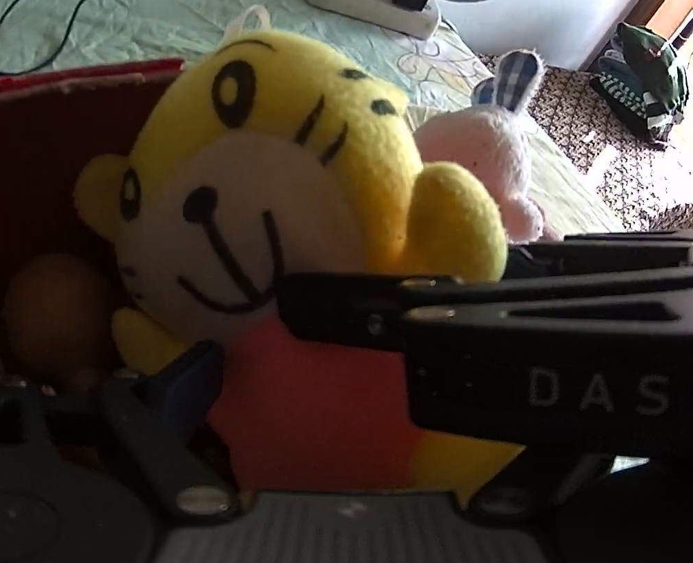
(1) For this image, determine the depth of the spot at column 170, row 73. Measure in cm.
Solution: 17.2
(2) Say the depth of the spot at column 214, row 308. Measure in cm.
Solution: 14.8
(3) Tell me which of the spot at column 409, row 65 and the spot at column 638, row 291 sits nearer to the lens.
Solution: spot at column 638, row 291
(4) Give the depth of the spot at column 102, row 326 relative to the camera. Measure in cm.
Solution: 19.0
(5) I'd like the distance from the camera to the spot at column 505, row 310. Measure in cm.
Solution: 7.7
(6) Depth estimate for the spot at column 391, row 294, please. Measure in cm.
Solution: 11.2
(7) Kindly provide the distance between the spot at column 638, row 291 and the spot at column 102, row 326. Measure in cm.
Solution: 18.5
